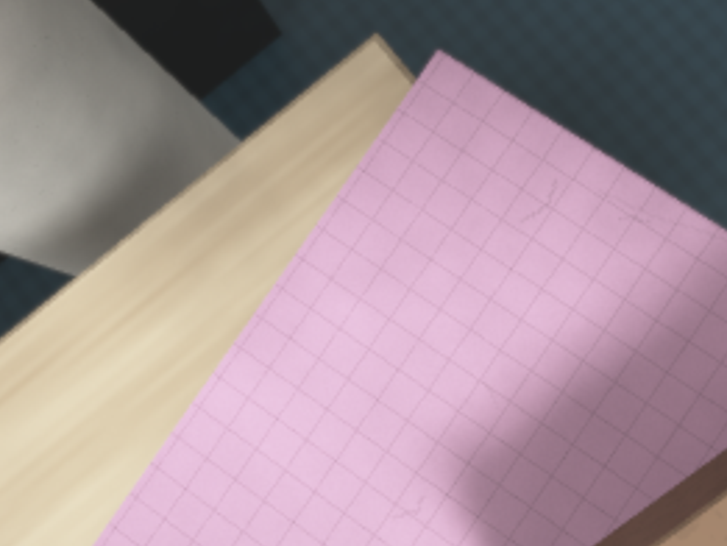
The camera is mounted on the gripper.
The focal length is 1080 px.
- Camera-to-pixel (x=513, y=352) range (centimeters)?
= 25.2
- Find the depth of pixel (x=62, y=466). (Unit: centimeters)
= 26.8
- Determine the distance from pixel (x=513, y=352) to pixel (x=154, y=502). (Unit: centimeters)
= 9.3
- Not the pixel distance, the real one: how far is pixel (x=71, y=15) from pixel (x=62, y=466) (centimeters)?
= 12.9
